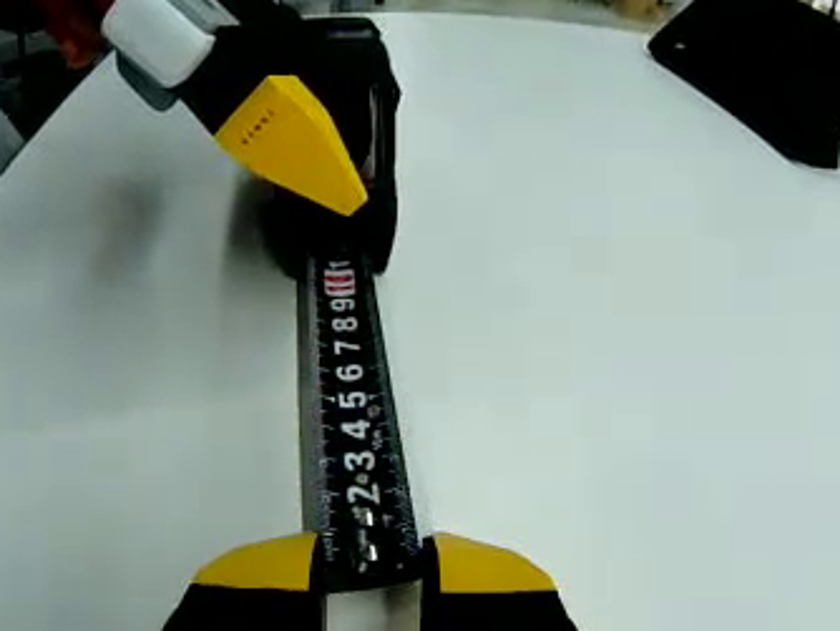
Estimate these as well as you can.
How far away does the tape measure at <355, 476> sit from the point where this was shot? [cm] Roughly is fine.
Maybe 12 cm.
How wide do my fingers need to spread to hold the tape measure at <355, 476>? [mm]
That'd be about 26 mm.
